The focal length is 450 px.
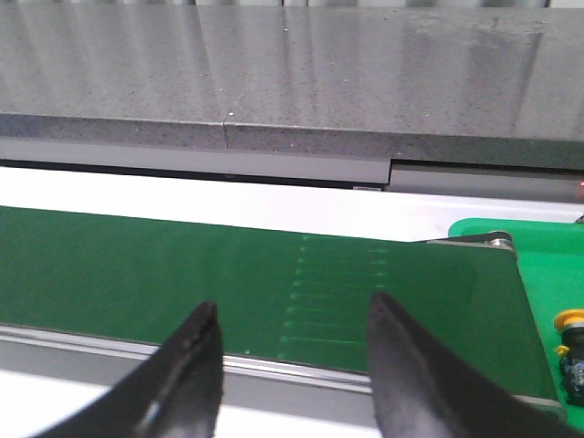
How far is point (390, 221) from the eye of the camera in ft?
1.850

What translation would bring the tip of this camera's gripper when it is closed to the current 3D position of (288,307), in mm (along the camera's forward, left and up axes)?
(256, 3, -50)

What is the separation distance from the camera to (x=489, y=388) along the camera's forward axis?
0.071m

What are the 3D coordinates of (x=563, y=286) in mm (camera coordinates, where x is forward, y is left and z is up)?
(467, -283, -80)

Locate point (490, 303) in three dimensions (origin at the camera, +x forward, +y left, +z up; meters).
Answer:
(0.368, -0.164, -0.077)

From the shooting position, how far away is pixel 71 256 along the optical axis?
16.87 inches

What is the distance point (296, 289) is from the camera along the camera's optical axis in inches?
15.22

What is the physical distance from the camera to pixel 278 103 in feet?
2.063

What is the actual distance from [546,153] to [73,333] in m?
0.530

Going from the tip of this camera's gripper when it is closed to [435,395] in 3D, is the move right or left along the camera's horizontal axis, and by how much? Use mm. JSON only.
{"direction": "right", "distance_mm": 20}

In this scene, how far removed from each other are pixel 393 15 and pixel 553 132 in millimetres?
557

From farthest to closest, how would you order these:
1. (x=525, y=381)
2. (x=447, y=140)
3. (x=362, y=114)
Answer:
(x=362, y=114)
(x=447, y=140)
(x=525, y=381)

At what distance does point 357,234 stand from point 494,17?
2.206 ft

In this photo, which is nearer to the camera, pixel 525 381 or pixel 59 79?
pixel 525 381

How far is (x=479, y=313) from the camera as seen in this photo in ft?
1.185

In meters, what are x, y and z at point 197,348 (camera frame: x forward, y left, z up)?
(0.087, 0.018, -0.027)

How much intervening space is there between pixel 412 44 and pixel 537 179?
363mm

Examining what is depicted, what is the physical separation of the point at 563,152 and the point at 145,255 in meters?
0.480

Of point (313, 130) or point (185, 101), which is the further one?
point (185, 101)

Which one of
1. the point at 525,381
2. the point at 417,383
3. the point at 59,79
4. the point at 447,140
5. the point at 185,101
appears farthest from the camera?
the point at 59,79

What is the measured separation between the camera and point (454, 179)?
59.9cm

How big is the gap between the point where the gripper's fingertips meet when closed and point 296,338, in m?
0.241

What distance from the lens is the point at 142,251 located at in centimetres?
43.1

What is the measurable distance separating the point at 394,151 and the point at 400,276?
0.218m

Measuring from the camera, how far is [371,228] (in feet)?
1.816

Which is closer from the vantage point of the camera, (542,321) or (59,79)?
(542,321)

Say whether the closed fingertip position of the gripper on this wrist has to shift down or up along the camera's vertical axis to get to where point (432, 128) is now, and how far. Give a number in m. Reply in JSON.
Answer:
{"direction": "up", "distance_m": 0.131}
